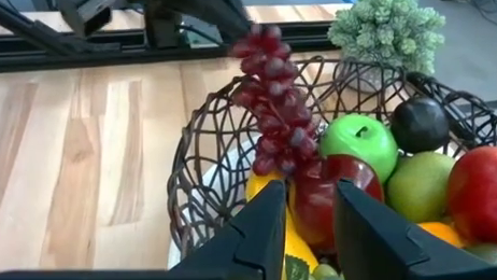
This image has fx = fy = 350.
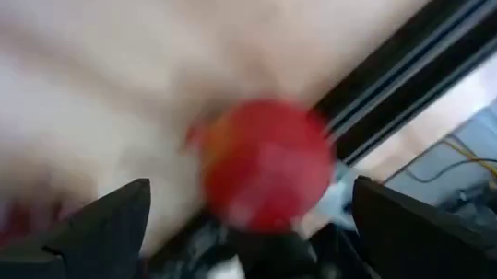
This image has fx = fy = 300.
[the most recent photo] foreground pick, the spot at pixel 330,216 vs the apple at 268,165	the apple at 268,165
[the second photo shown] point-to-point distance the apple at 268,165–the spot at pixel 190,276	0.184 m
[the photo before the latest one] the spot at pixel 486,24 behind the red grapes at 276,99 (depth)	2.318 m
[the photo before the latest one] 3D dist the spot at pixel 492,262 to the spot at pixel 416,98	0.178 m
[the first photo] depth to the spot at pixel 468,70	2.100 m
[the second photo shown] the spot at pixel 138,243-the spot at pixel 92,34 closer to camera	the spot at pixel 138,243
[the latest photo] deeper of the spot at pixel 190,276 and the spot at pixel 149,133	the spot at pixel 190,276
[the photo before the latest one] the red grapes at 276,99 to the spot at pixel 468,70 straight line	2.333 m
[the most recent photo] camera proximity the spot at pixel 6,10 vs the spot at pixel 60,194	the spot at pixel 6,10
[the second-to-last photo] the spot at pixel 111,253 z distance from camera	0.324 m
